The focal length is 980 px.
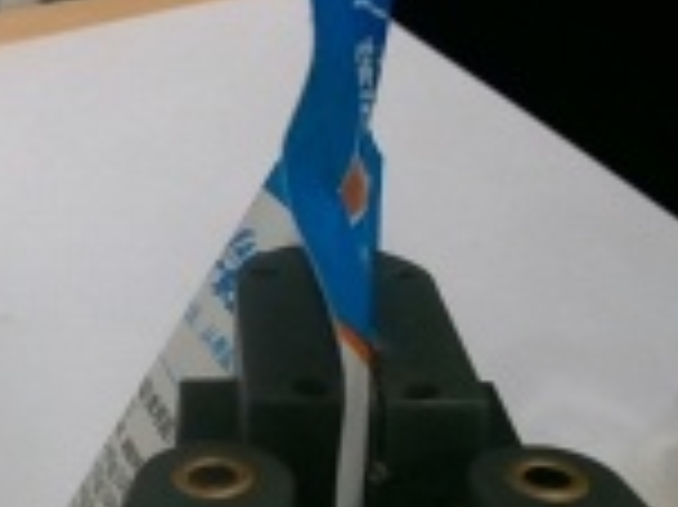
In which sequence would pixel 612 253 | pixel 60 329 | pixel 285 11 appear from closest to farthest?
pixel 60 329
pixel 612 253
pixel 285 11

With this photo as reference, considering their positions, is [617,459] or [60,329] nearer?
[60,329]

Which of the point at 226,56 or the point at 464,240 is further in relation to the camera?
the point at 226,56

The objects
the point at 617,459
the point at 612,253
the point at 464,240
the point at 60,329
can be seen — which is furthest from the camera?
the point at 612,253

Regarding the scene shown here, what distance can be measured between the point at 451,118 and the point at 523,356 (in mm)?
180

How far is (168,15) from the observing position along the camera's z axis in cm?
50.2

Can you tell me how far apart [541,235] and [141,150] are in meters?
0.20

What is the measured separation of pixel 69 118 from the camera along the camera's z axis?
1.318 feet

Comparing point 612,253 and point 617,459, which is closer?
point 617,459

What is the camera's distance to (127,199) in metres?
0.38

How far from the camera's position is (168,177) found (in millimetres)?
398

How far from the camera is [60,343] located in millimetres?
306

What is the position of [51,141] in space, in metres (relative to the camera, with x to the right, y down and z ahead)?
(-0.114, -0.044, 0.385)

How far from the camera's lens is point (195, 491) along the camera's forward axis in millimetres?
75

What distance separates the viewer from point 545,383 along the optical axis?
0.39m

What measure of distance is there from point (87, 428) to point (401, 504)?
216mm

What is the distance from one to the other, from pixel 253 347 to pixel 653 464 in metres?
0.24

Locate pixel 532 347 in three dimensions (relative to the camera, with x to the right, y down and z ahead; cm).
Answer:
(7.8, 3.9, 40.4)

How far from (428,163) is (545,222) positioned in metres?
0.06

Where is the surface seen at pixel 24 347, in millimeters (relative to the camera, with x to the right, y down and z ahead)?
(-99, 29, 299)

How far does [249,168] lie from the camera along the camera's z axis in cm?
42.3

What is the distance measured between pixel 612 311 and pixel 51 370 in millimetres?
261

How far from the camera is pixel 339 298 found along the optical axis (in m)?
0.10
